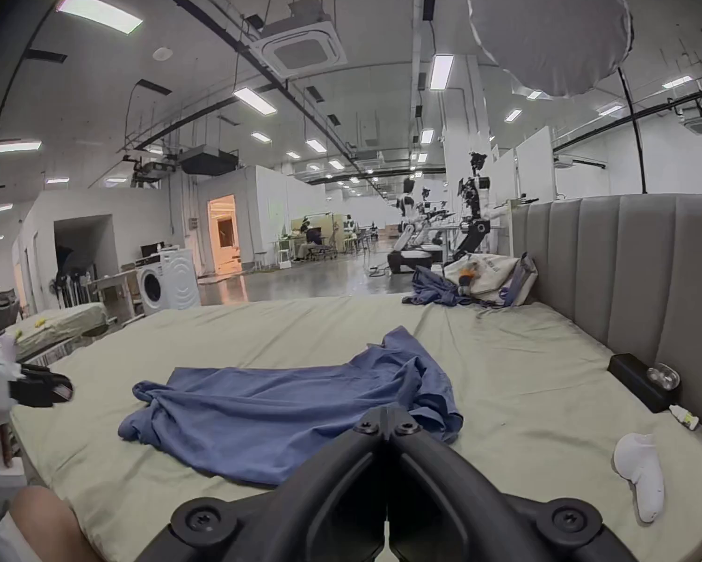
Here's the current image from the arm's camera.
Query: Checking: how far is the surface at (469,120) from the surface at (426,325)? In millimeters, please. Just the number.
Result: 6458
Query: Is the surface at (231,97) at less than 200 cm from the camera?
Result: No
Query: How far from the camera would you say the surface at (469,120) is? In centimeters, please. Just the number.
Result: 517.2
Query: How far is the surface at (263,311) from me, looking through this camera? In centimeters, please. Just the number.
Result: 107.3
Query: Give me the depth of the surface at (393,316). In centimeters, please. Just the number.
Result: 83.4
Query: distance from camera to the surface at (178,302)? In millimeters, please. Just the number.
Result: 2823
